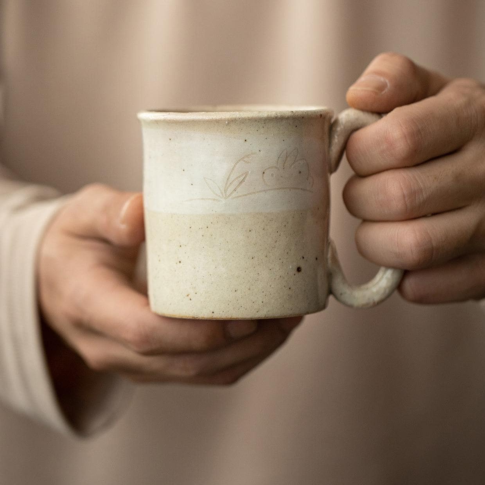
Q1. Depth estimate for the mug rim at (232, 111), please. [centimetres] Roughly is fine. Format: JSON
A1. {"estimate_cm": 40}

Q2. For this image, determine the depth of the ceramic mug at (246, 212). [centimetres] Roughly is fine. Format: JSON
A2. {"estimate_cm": 38}

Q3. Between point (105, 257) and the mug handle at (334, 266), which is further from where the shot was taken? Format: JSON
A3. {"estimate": "point (105, 257)"}

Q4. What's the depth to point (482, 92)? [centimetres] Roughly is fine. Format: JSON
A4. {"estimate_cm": 44}

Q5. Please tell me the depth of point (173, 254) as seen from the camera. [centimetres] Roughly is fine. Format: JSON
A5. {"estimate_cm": 39}

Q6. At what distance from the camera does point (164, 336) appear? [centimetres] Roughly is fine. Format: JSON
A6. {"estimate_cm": 44}

